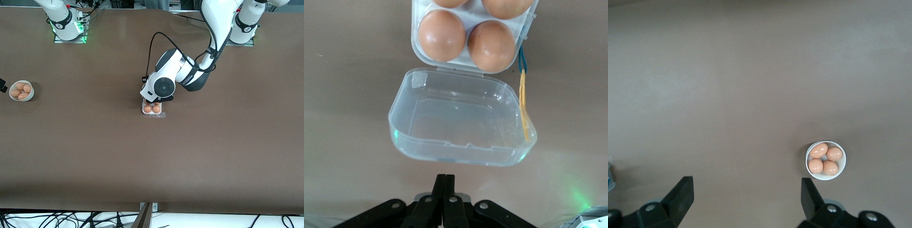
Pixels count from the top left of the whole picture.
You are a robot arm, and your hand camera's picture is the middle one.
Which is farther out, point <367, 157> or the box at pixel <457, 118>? point <367, 157>
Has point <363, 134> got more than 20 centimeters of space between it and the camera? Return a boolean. true
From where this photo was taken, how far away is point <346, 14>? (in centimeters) about 17.8 centimeters
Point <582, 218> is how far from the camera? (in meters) about 0.573 meters
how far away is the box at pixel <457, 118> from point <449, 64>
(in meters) about 0.076 meters
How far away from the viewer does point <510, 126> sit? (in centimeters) about 23.2 centimeters
